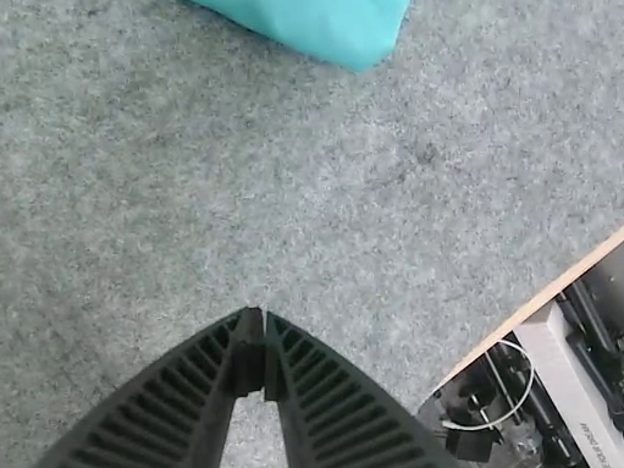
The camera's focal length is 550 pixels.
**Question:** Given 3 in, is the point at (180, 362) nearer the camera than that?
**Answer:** no

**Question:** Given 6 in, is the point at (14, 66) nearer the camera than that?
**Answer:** no

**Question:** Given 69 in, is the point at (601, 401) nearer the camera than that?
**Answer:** yes

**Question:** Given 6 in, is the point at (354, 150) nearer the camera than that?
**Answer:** no

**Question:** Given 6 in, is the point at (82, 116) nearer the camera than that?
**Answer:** no

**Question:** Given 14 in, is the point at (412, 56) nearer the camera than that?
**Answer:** yes

